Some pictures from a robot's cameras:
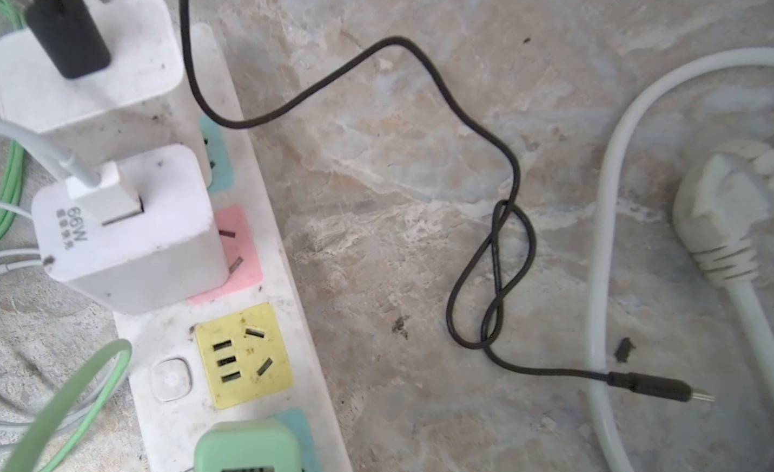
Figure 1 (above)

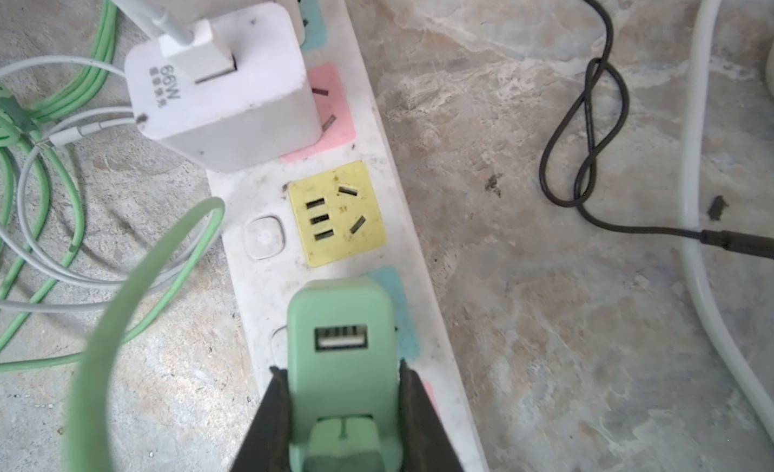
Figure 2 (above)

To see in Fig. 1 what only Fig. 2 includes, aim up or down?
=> Down.
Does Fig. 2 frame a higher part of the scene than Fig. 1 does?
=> No.
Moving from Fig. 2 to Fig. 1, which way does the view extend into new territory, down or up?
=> Up.
